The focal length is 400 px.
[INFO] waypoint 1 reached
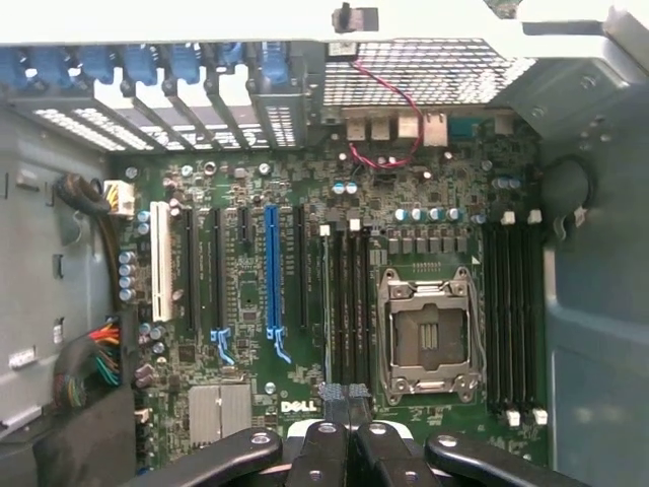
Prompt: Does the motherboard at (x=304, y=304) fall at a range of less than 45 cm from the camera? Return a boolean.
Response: true

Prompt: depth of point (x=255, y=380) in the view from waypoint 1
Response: about 30.5 cm

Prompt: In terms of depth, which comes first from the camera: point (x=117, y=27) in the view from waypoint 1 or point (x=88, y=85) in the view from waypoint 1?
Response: point (x=117, y=27) in the view from waypoint 1

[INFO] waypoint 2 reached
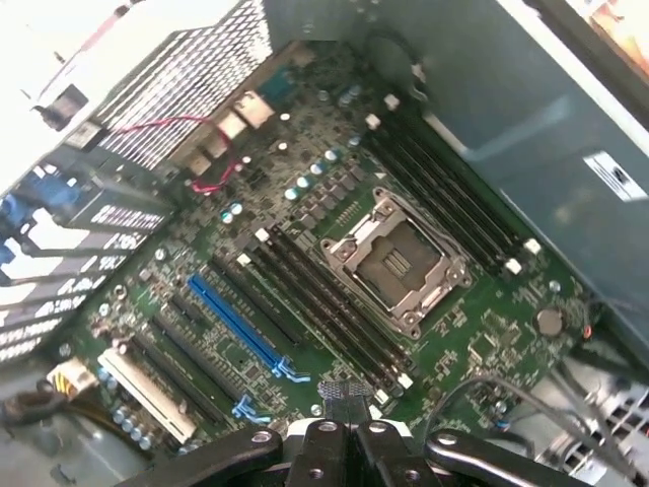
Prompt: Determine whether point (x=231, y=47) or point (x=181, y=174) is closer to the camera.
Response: point (x=231, y=47)

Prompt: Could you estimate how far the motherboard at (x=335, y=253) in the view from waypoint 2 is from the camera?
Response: about 30.1 cm

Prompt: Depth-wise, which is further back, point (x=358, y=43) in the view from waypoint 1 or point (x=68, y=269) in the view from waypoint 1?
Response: point (x=68, y=269) in the view from waypoint 1

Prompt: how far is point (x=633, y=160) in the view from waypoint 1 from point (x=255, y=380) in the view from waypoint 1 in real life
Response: about 28.5 cm

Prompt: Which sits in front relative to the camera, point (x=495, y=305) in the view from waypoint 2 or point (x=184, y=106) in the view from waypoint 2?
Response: point (x=184, y=106) in the view from waypoint 2

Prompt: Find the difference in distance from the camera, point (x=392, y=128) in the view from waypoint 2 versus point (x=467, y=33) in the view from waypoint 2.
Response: about 10.2 cm

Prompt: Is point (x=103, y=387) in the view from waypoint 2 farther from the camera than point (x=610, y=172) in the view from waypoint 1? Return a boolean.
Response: true

